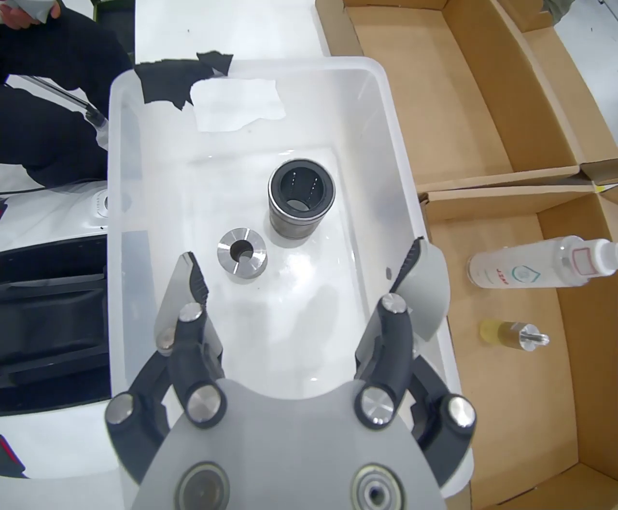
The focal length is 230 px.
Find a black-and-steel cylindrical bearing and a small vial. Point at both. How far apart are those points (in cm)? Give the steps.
Black-and-steel cylindrical bearing: pixel (300, 197), depth ≈ 21.8 cm
Small vial: pixel (512, 335), depth ≈ 20.0 cm
Offset across the image ≈ 23.6 cm
Depth offset = 21.8 − 20.0 = 1.8 cm
Straight-line distance = √(offset across the image² + depth offset²) = √(23.6² + 1.8²) = 23.7 cm
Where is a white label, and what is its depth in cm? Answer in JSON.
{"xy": [236, 103], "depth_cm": 18.7}
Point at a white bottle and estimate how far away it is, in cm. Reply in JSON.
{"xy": [535, 263], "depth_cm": 17.3}
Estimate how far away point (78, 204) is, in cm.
45.4
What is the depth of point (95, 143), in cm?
43.7
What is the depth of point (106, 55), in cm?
43.2
